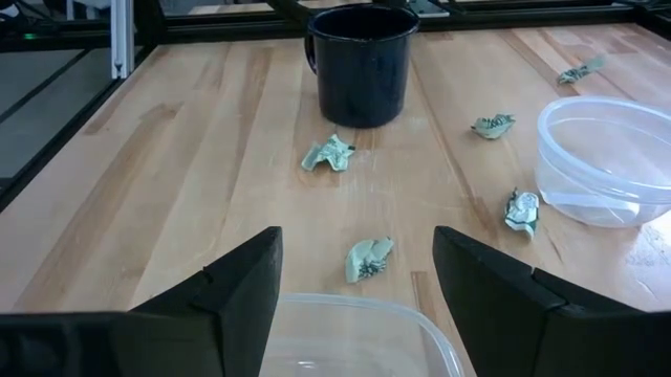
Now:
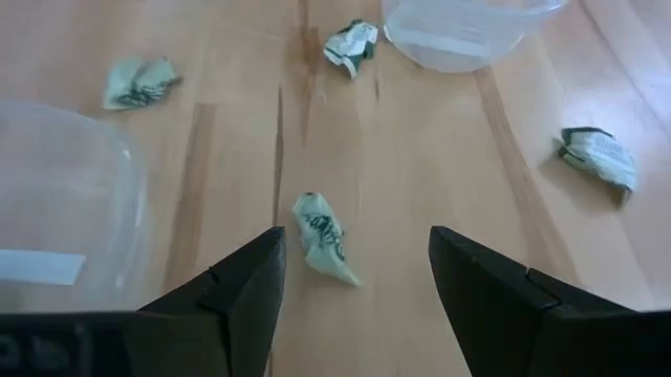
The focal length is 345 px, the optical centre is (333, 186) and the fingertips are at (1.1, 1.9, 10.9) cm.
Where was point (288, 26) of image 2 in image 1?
[458, 198]
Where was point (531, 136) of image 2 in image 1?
out of view
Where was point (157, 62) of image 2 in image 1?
[382, 240]
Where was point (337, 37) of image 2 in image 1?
[511, 207]
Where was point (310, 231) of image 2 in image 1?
out of view
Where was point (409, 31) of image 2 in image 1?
[565, 195]
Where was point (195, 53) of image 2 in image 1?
[394, 228]
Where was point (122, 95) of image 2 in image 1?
[358, 270]
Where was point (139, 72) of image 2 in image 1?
[370, 250]
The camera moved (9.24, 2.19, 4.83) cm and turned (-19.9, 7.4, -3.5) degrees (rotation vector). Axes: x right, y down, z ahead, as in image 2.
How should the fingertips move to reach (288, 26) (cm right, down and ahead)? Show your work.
Same point in image 1: (458, 198)
Lens distortion: small
Without the rotation = (458, 198) rotated by (19.9, -7.4, 3.5) degrees = (416, 83)
Disparity in x = 416 - 288 = 128 px
Pixels from centre = 416 - 333 = 83 px
Depth = (focal length * move right - pixels from centre * move ahead) / disparity = (345 * 9.24 - 83 * 4.83) / 128 = (3187.8 - 400.89) / 128 = 2786.91 / 128 = 21.8 cm
Right of the camera = (x - centre x) * depth / focal length = (288 - 333) * 21.8 / 345 = -2.8 cm
Down from the camera = (y - centre y) * depth / focal length = (26 - 186) * 21.8 / 345 = -10.1 cm
From the fingertips = (right, down, depth) - fingertips = (-2.8, -10.1, 21.8) - (1.1, 1.9, 10.9) = (-3.9, -12.0, 10.9) cm
Would closing now pinch that exact spot? no
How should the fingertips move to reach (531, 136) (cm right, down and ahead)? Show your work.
Same point in image 1: out of view, so can't triangulate
Depth: about 19.7 cm
Right of the camera = (x - centre x) * depth / focal length = (531 - 333) * 19.7 / 345 = 11.3 cm
Down from the camera = (y - centre y) * depth / focal length = (136 - 186) * 19.7 / 345 = -2.9 cm
From the fingertips = (right, down, depth) - fingertips = (11.3, -2.9, 19.7) - (1.1, 1.9, 10.9) = (10.2, -4.8, 8.8) cm
Would closing now pinch that exact spot? no
